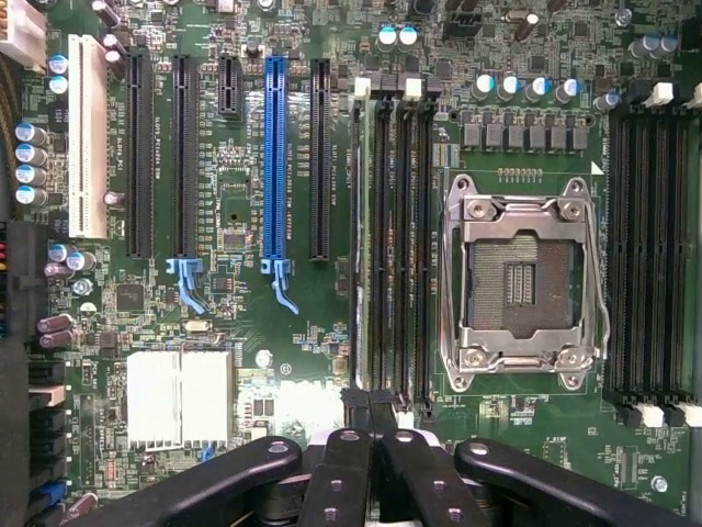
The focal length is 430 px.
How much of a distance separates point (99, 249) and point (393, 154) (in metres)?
0.142

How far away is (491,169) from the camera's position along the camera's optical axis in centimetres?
20.5

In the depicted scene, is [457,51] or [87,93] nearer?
[87,93]

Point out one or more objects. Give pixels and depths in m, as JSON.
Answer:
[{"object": "ram", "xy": [362, 240], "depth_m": 0.201}, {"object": "motherboard", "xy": [241, 328], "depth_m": 0.201}, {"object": "CPU socket", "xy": [521, 281], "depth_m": 0.205}]

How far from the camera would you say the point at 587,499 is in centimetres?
8.1

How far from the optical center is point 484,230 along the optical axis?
7.80 inches

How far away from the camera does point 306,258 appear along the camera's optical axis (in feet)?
0.661

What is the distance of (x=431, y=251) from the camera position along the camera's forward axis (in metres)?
0.203

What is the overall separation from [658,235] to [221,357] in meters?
0.214

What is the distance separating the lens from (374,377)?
0.202 m

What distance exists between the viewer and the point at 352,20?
0.657 feet

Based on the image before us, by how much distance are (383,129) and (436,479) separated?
15.5 centimetres

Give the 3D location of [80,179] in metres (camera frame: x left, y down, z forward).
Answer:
(0.114, -0.038, 0.182)

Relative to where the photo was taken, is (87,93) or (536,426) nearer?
(87,93)

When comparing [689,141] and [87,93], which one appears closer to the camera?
[87,93]

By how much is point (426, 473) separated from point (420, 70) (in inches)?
6.99

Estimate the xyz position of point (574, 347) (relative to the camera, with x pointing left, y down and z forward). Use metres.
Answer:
(-0.107, 0.038, 0.205)

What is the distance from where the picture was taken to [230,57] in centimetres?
18.7
